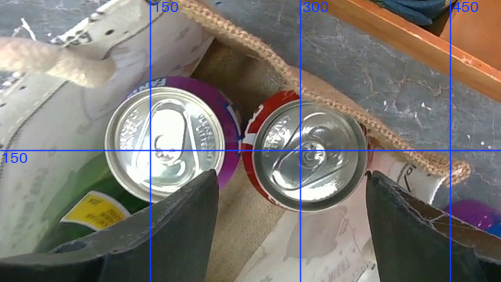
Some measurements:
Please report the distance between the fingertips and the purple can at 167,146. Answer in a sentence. Measured from the fingertips, the purple can at 167,146 is 6 centimeters away.
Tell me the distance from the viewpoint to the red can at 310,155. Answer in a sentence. The red can at 310,155 appears at a camera distance of 16 centimeters.
